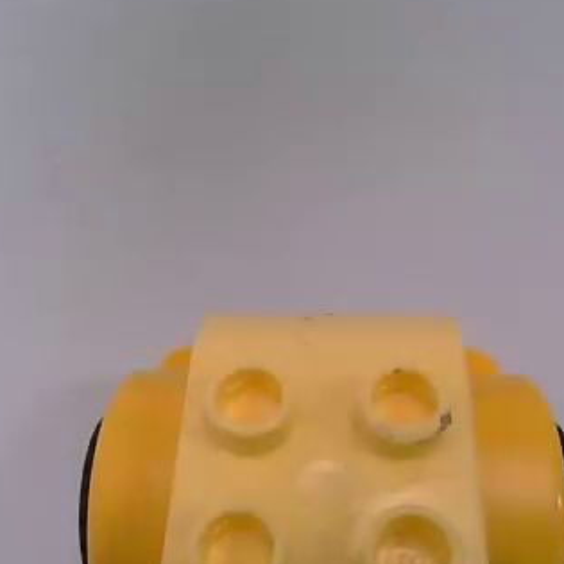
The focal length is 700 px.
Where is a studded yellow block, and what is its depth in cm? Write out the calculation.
Pixel: (328, 561)
Endpoints: (172, 488), (480, 511)
Size in the image = sqrt((480 - 172)**2 + (511 - 488)**2) = 309 px
Real size ~ 3.3 cm
Distance from the camera = focal length * real size / size in the image = 700 * 3.3 / 309 = 7.5 cm
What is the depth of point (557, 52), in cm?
16.7
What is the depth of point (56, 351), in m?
0.12
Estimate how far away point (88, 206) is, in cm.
14.1
